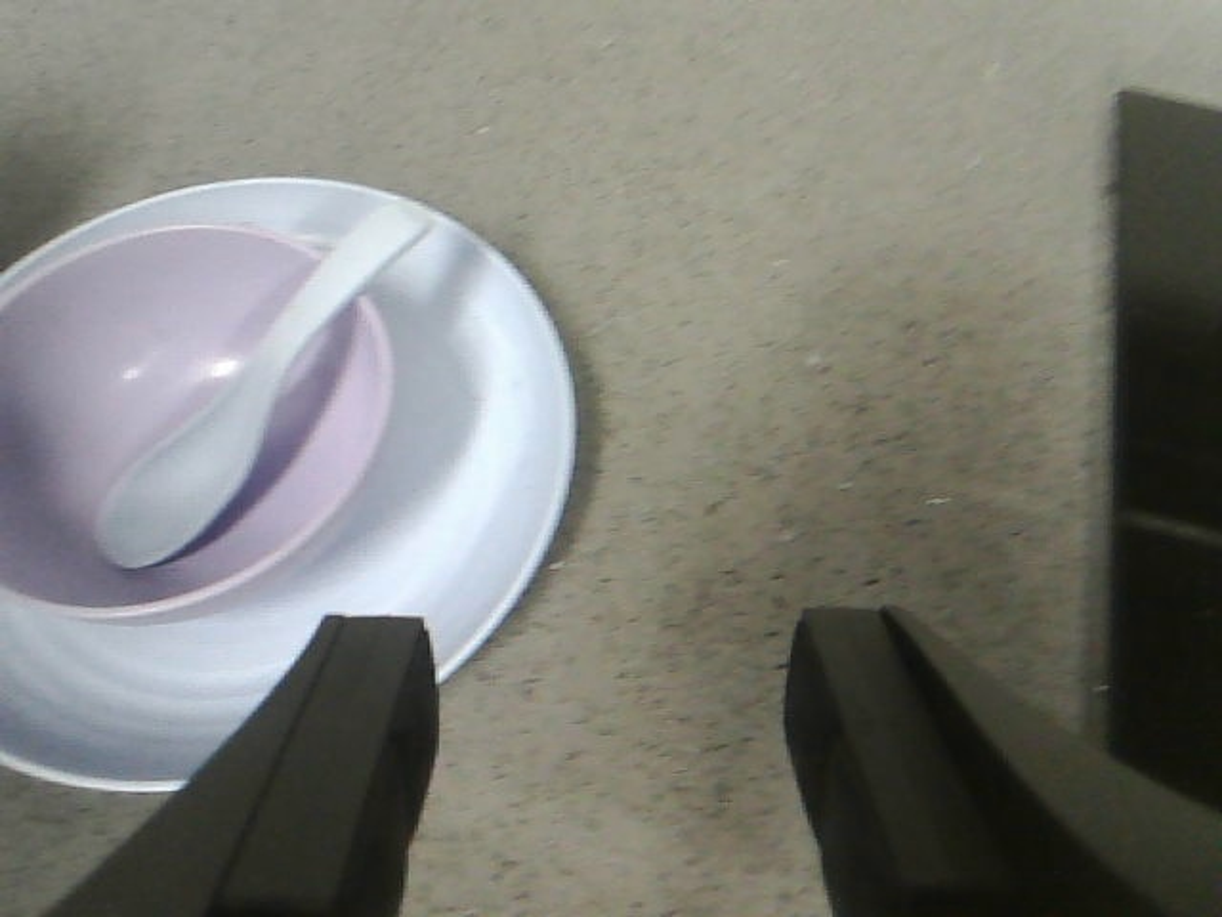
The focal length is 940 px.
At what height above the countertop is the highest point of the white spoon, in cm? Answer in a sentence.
Its top is 7.8 centimeters up.
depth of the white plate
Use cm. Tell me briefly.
About 33.2 centimeters from the camera.
